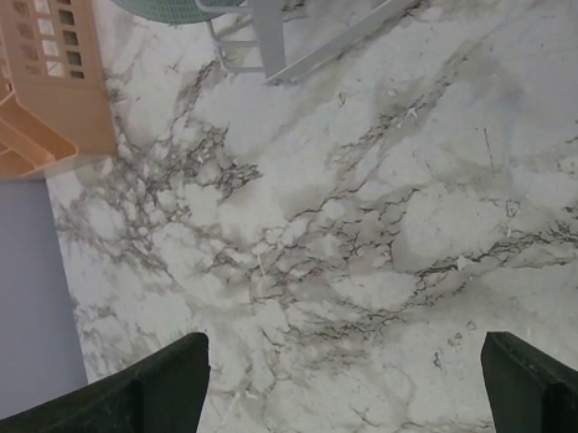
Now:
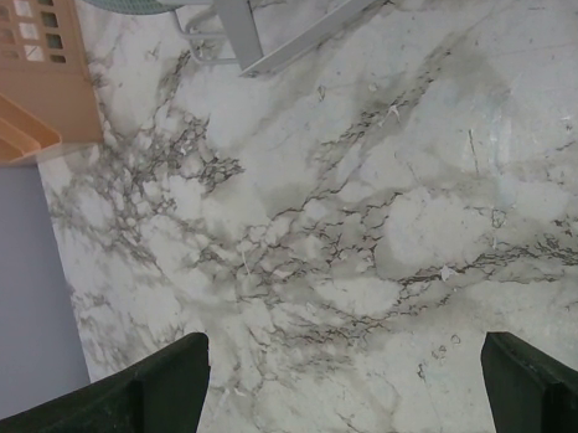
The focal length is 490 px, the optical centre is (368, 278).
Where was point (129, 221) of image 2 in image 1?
[141, 230]
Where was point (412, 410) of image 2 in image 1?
[428, 398]
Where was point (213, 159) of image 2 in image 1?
[231, 166]
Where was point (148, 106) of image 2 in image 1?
[165, 117]
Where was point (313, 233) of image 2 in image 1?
[330, 232]
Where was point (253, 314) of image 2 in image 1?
[267, 315]
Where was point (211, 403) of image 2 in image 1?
[220, 408]
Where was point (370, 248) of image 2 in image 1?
[387, 243]
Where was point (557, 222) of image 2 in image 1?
[568, 209]
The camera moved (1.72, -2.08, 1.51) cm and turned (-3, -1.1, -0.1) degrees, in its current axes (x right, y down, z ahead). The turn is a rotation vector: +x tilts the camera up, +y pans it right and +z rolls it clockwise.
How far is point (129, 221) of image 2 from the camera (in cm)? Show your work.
In image 1: (141, 230)
Lens distortion: small
Corrected for the turn = (141, 230) rotated by (3, 1.1, 0.1) degrees = (151, 204)
Shift in x = 151 - 129 = 22 px
Pixels from centre = 151 - 368 = -217 px
Depth = (focal length * move right - pixels from centre * move ahead) / shift = (490 * 1.72 - (-217) * 1.51) / 22 = (842.8 - (-327.67)) / 22 = 1170.47 / 22 = 53.2 cm
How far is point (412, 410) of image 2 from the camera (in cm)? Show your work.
In image 1: (428, 398)
Lens distortion: small
Corrected for the turn = (428, 398) rotated by (3, 1.1, 0.1) degrees = (437, 372)
Shift in y = 372 - 410 = -38 px
Pixels from centre = 372 - 278 = 94 px
Depth = (focal length * move down - pixels from centre * move ahead) / shift = (490 * (-2.08) - 94 * 1.51) / (-38) = (-1019.2 - 141.94) / (-38) = -1161.14 / (-38) = 30.6 cm
